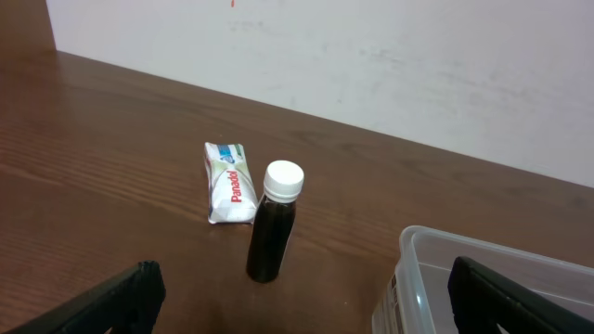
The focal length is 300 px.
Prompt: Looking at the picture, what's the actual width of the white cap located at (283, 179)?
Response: 28 mm.

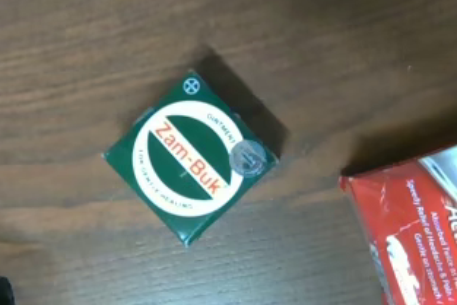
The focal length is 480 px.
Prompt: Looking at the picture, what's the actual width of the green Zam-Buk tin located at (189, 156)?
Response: 61 mm.

